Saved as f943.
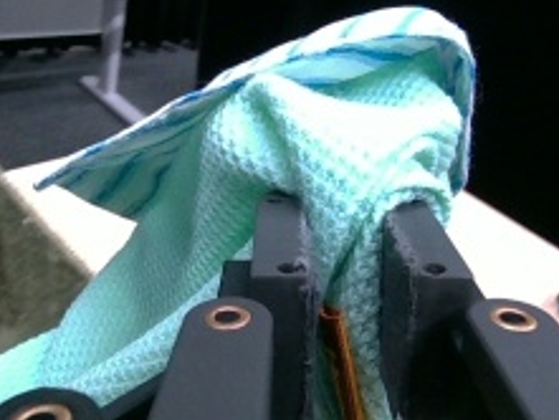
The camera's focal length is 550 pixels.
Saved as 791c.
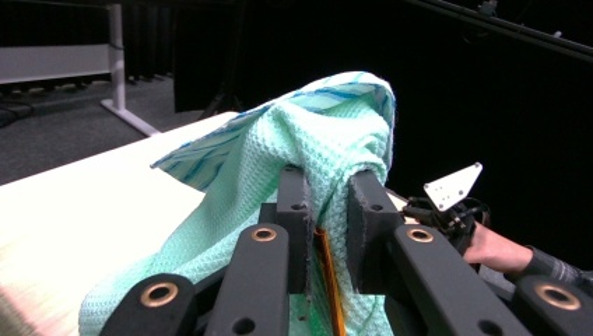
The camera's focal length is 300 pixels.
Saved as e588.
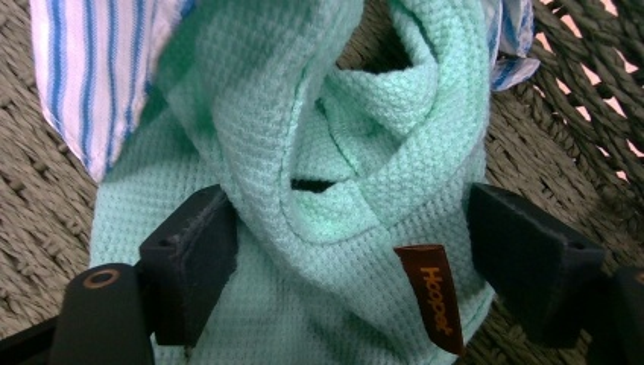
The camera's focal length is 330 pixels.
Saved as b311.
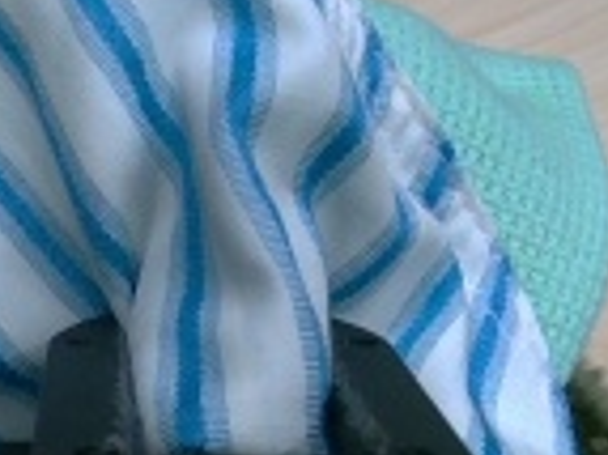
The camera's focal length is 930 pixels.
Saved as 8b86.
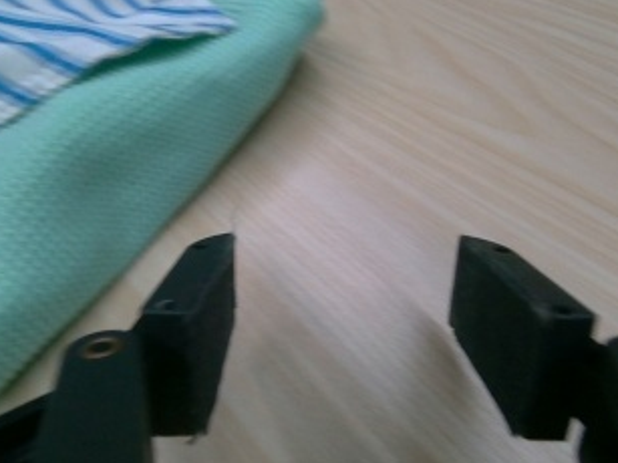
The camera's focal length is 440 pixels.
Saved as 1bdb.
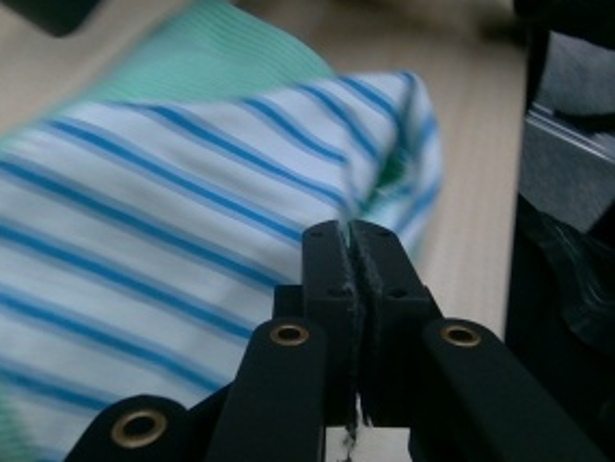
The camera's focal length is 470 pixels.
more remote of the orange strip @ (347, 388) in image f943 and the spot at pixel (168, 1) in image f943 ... the spot at pixel (168, 1) in image f943
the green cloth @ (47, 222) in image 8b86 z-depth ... 10.7 centimeters
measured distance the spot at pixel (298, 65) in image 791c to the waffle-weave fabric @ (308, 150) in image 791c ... 148.2 centimeters
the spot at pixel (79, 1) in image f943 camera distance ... 179.9 centimeters
